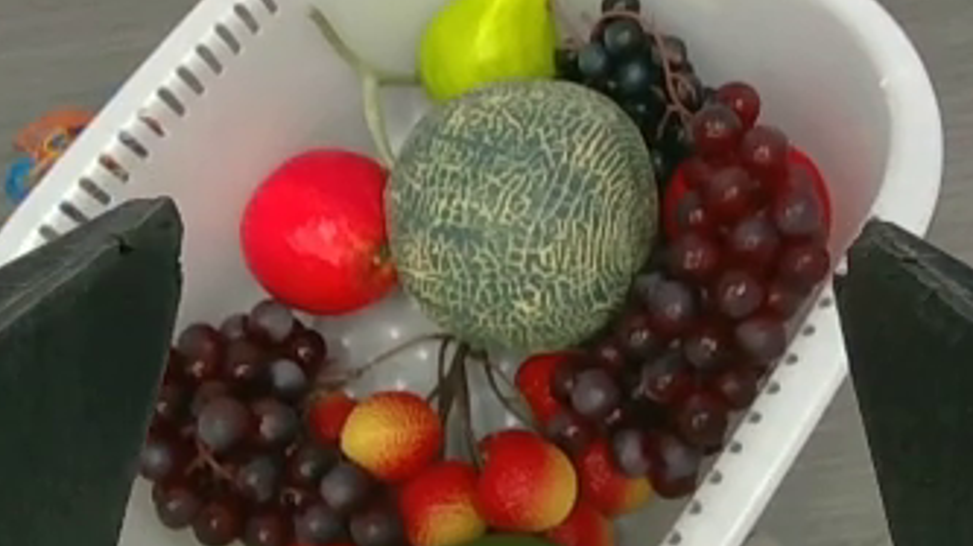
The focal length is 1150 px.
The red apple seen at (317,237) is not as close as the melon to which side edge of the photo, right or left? right
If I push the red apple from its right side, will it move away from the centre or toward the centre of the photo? away from the centre
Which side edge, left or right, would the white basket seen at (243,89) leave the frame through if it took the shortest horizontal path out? left
